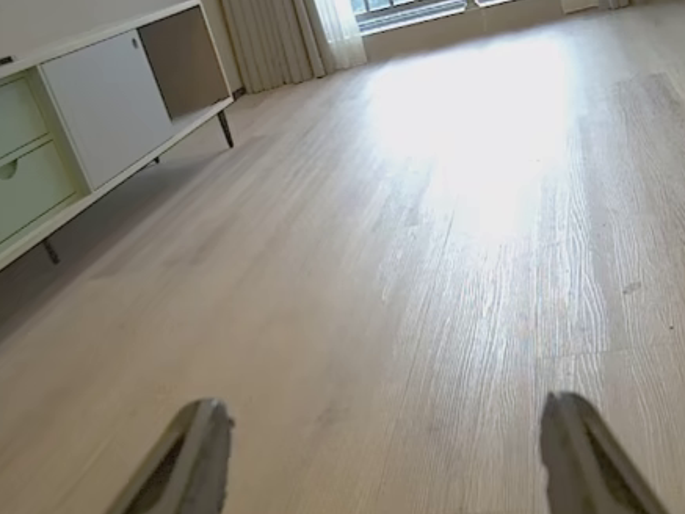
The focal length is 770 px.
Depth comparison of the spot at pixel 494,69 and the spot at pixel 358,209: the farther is the spot at pixel 494,69.
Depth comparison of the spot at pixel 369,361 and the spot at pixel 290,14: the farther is the spot at pixel 290,14.
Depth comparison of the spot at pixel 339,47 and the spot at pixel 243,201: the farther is the spot at pixel 339,47.
